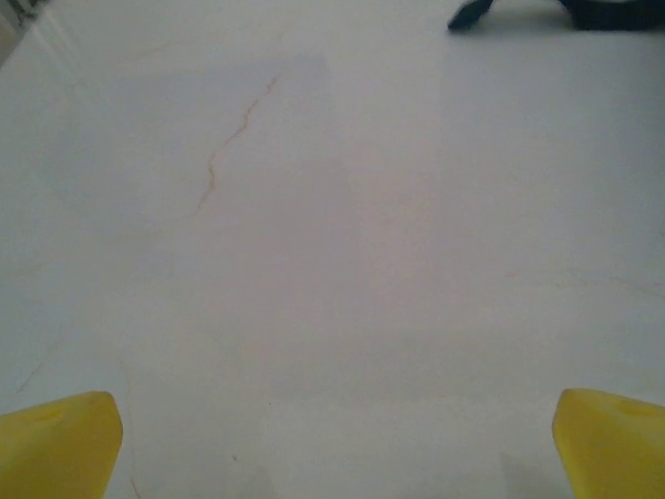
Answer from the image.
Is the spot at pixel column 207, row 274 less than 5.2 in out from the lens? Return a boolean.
False
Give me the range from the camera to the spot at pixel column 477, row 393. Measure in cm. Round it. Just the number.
13
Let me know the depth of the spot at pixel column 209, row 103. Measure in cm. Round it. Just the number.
24
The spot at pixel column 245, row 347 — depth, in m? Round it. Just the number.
0.15
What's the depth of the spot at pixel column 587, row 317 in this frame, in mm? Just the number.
139
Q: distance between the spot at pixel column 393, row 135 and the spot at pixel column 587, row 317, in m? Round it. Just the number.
0.11
